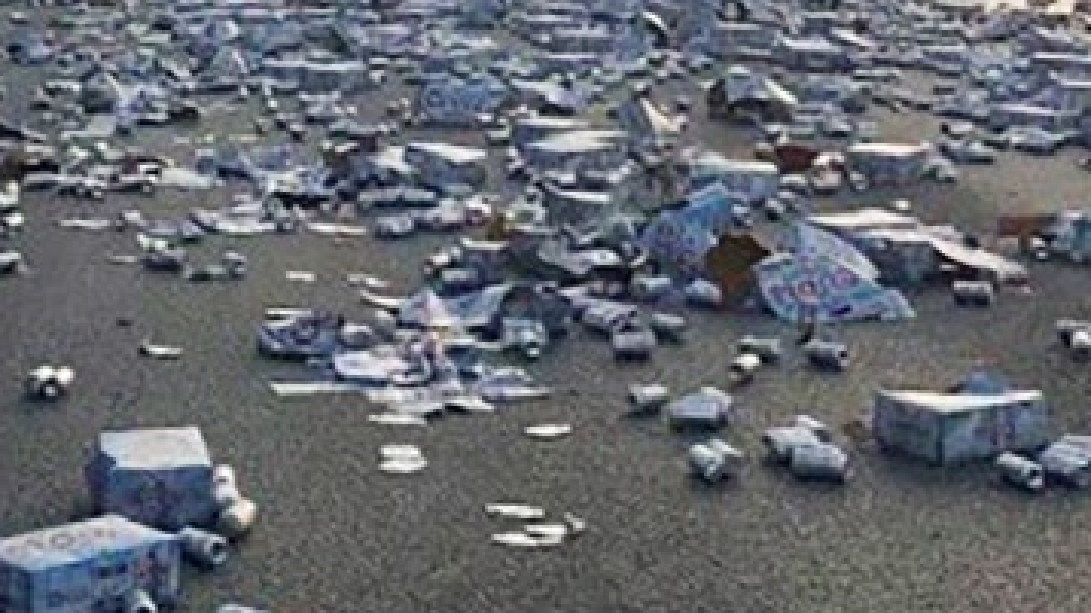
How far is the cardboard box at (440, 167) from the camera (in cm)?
1260.9
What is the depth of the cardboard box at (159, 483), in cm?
643.8
